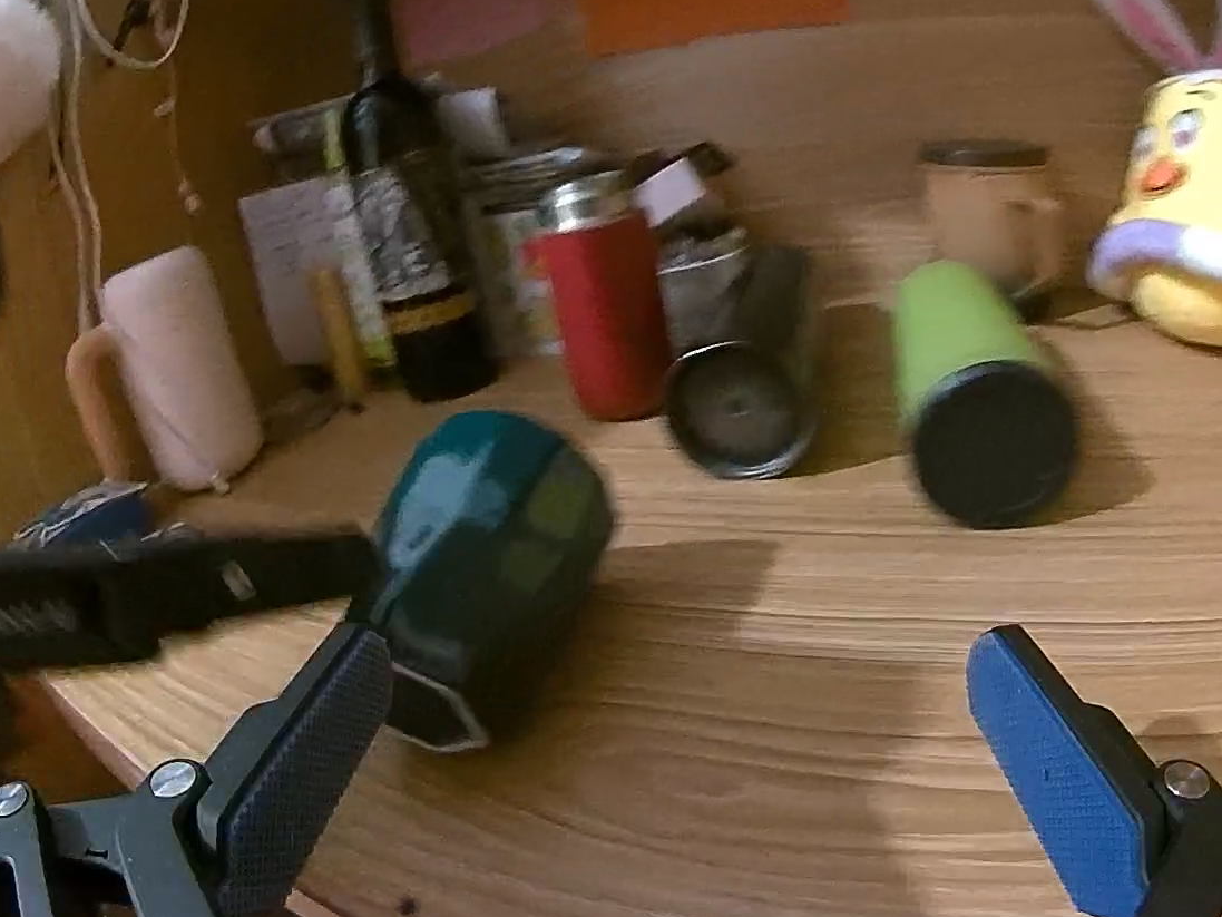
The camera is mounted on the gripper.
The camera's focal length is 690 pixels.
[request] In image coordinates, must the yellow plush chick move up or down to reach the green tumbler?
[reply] down
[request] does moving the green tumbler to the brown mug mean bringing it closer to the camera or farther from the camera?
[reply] farther
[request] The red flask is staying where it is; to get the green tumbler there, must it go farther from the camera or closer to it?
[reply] farther
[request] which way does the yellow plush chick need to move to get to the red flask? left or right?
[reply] left
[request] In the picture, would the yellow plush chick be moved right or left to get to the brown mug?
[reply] left
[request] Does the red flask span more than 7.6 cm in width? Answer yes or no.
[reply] no
